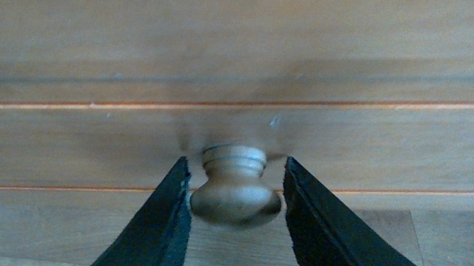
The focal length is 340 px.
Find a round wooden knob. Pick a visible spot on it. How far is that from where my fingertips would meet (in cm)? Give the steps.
Where the fingertips would meet: at (228, 165), depth ≈ 10.0 cm
Round wooden knob: at (236, 193), depth ≈ 8.1 cm
Ahead = object depth − fingertip depth = 8.1 − 10.0 = -1.9 cm
Right of the fingertips ≈ 0.0 cm
Down from the fingertips ≈ 0.2 cm
Straight-line distance = √(ahead² + right² + down²) = √((-1.9)² + 0.0² + 0.2²) = 1.9 cm
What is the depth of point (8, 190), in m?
0.130
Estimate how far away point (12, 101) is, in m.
0.066
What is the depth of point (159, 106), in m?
0.068
